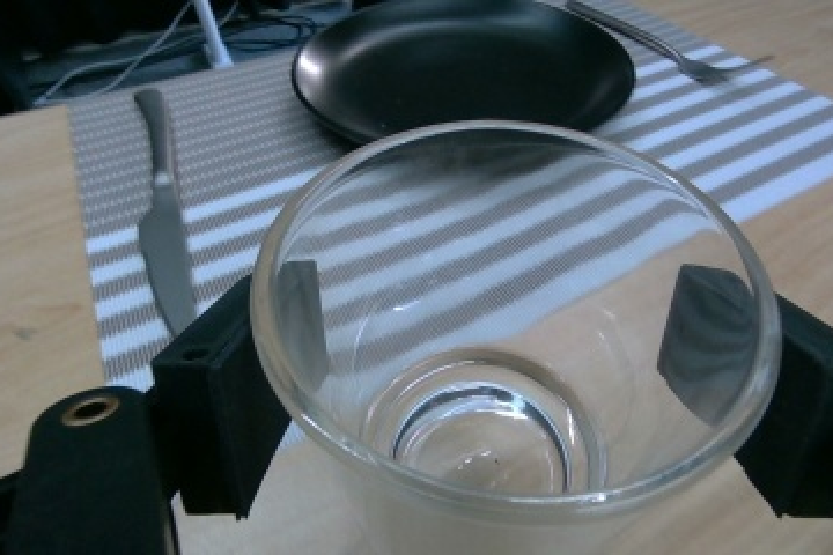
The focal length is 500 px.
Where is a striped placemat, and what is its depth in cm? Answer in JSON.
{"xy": [750, 135], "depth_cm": 30.8}
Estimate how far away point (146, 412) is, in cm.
6.3
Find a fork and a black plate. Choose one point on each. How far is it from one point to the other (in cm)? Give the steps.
Fork: at (704, 72), depth ~ 36.0 cm
Black plate: at (424, 63), depth ~ 34.8 cm
Offset in the image plane ~ 20.1 cm
Depth offset = 36.0 - 34.8 = 1.2 cm
Straight-line distance = sqrt(offset in the image plane**2 + depth offset**2) = sqrt(20.1**2 + 1.2**2) = 20.1 cm
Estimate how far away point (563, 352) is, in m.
0.138
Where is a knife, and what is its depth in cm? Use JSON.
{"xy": [163, 225], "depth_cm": 25.1}
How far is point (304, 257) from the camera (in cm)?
9.1
